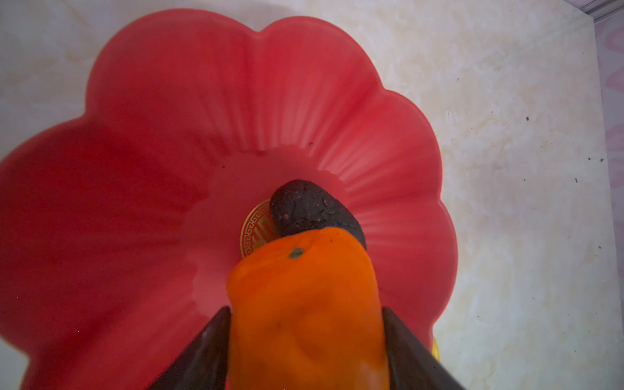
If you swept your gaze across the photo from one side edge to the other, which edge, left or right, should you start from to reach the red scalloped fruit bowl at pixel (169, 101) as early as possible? Left.
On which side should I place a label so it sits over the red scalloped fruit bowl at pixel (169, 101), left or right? Left.
